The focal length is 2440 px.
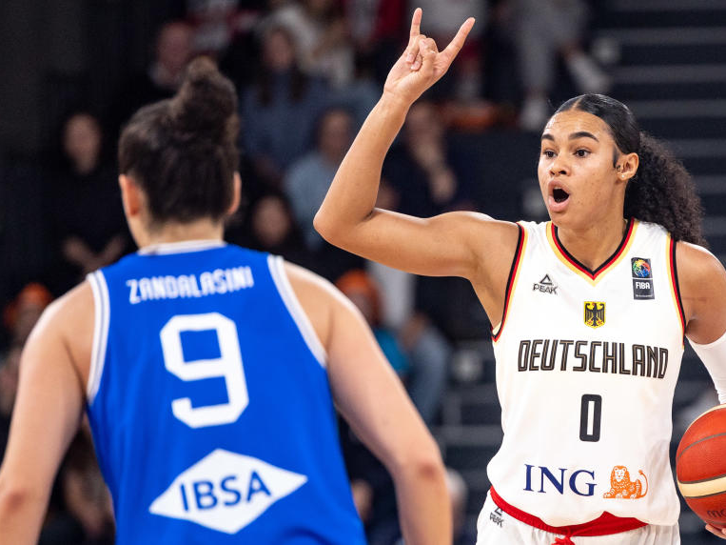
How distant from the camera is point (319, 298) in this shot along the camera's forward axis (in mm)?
5646

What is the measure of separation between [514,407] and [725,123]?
1470 cm

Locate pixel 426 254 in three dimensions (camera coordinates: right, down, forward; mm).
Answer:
(190, -52, 7276)

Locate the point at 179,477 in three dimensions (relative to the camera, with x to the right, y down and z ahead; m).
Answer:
(-0.40, 0.45, 5.36)

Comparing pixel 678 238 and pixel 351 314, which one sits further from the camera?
pixel 678 238

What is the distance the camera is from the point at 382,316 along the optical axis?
16.6 metres

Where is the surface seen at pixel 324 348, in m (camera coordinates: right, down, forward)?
(-0.09, 0.17, 5.64)

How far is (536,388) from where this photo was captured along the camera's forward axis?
7.07 metres

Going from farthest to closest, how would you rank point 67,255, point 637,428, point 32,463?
point 67,255 > point 637,428 > point 32,463

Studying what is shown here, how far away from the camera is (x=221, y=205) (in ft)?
19.6

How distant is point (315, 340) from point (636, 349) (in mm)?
1684

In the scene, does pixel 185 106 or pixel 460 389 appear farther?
pixel 460 389

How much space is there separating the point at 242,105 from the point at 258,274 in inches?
544

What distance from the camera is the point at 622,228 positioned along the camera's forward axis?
7559mm

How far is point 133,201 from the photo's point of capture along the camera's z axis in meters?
5.97

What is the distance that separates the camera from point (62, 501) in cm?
1481

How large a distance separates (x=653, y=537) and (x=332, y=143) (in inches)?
429

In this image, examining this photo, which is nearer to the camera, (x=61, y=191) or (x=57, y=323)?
(x=57, y=323)

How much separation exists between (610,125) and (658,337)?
0.67m

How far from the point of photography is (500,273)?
7387mm

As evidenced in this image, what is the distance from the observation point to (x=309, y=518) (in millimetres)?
5419

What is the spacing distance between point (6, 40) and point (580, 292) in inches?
490

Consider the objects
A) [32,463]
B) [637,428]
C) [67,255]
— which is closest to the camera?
[32,463]
